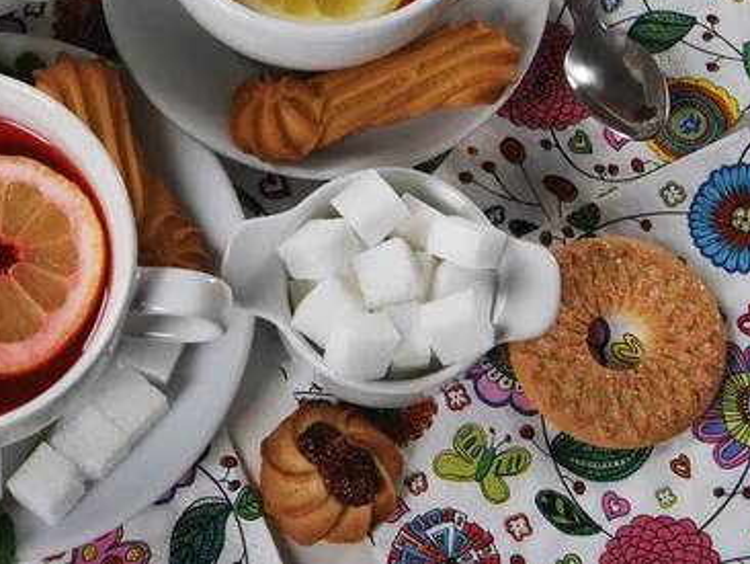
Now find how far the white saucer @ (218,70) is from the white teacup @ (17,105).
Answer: Approximately 9.0 cm
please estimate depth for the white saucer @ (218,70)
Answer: Approximately 53.6 cm
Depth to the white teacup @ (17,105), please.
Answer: Approximately 46.3 cm
